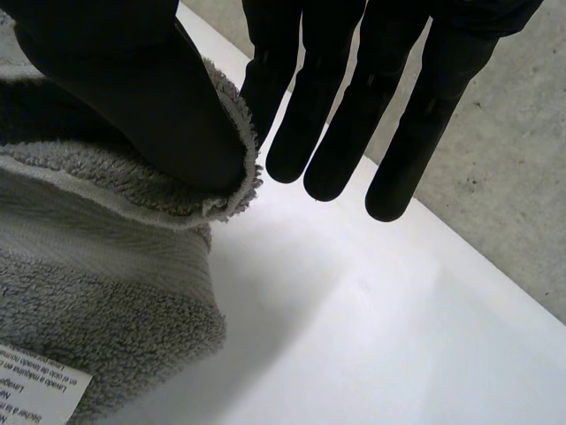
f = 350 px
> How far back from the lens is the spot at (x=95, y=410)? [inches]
5.1
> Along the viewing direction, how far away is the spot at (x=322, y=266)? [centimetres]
27.5
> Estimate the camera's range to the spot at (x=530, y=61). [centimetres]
47.9
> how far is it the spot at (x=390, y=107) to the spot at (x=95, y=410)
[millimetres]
582
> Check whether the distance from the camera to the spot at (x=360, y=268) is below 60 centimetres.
yes
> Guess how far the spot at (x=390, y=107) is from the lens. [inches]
23.2
